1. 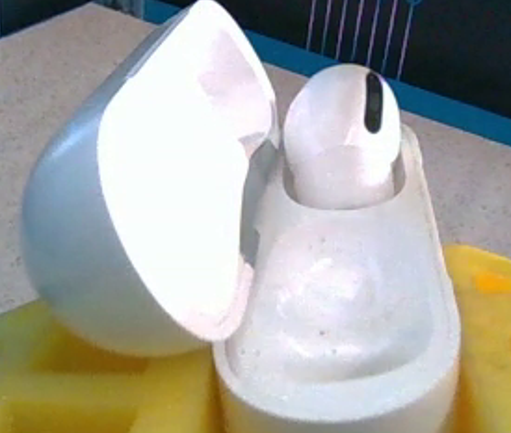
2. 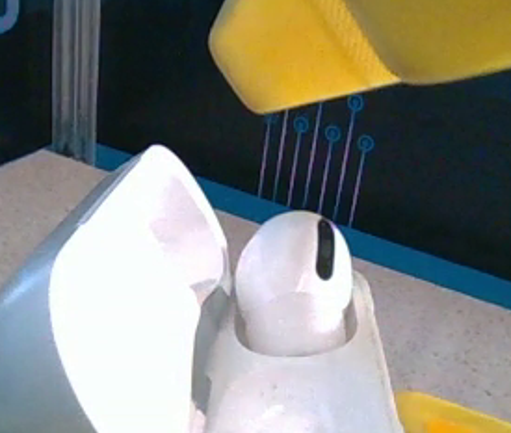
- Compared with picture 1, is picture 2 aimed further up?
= yes
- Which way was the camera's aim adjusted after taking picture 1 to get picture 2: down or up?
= up
